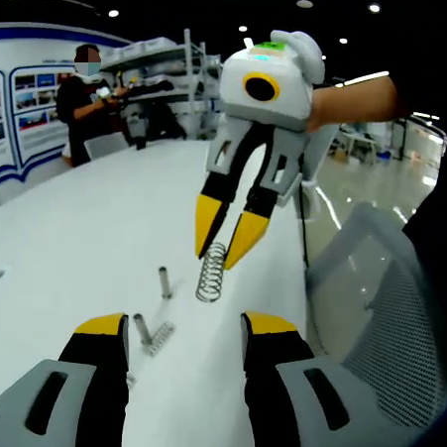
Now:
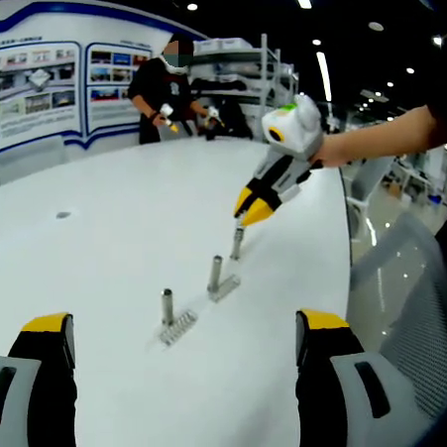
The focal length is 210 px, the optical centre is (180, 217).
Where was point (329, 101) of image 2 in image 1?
hidden
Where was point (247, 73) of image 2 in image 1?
[173, 72]
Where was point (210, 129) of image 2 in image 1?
[142, 135]
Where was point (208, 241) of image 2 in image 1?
[139, 279]
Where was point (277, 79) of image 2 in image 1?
[204, 72]
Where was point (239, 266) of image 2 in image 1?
[175, 304]
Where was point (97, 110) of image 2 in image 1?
[27, 138]
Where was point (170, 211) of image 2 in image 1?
[98, 249]
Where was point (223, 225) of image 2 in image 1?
[154, 255]
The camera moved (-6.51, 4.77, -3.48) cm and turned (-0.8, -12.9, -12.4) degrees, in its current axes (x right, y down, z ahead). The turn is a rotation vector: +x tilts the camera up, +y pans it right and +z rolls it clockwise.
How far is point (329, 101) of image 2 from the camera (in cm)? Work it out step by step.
Same point in image 1: hidden, so can't triangulate
Depth ≈ 330.3 cm
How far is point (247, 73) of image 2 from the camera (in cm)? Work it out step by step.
Same point in image 1: (173, 72)
Lens distortion: too large to triangulate
Depth ≈ 278.0 cm
